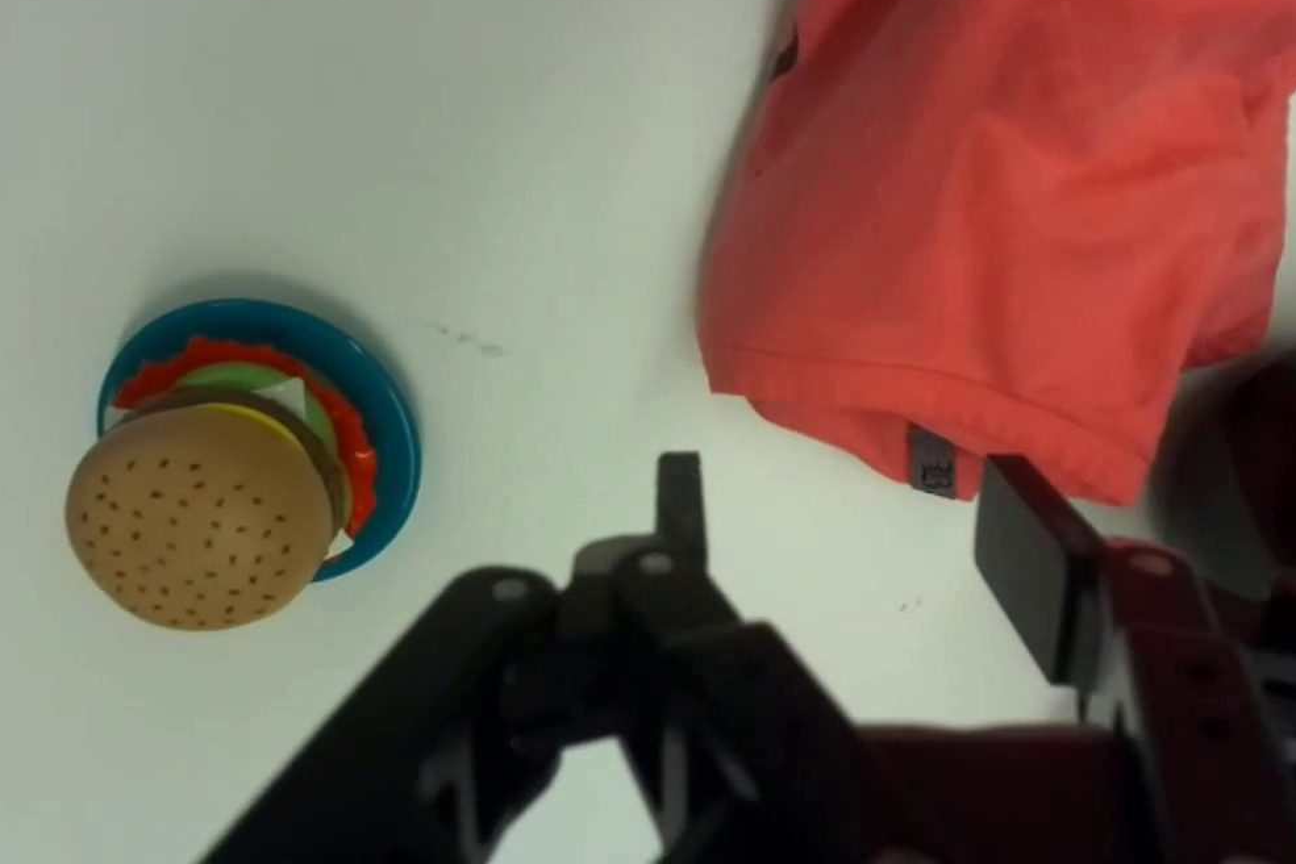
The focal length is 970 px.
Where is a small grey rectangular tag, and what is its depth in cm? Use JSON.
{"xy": [928, 447], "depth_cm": 25.4}
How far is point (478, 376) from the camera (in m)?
0.30
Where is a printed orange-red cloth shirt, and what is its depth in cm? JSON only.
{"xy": [997, 247], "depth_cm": 22.4}
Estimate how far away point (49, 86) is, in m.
0.28
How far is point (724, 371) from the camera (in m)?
0.25
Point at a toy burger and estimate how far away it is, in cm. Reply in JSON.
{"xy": [244, 480], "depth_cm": 25.1}
